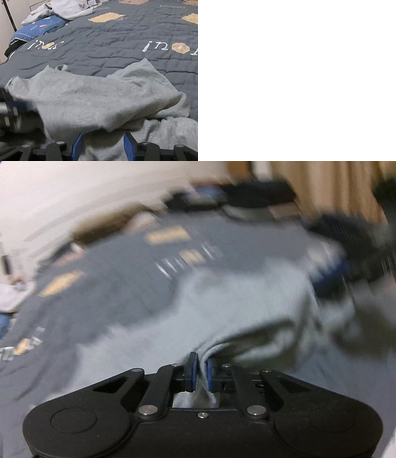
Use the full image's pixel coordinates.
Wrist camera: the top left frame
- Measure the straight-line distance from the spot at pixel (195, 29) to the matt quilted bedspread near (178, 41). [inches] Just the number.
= 6.7
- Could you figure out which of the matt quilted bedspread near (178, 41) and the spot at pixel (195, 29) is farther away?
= spot at pixel (195, 29)
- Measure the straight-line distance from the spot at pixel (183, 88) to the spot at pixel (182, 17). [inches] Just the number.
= 22.6
